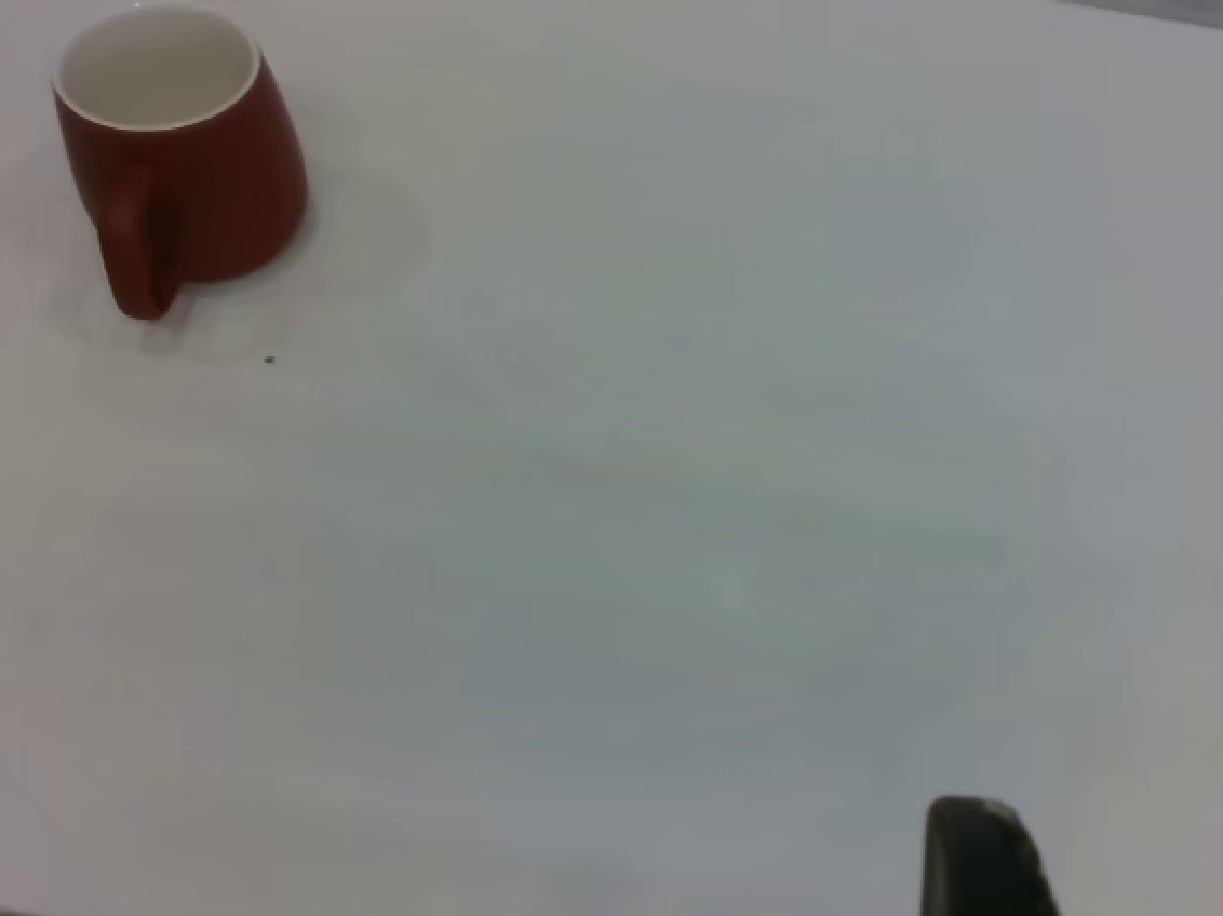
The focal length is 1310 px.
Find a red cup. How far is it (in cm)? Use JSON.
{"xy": [184, 156], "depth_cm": 51.8}
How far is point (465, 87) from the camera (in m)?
0.65
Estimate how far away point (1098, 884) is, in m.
0.45
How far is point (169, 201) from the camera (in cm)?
53.2
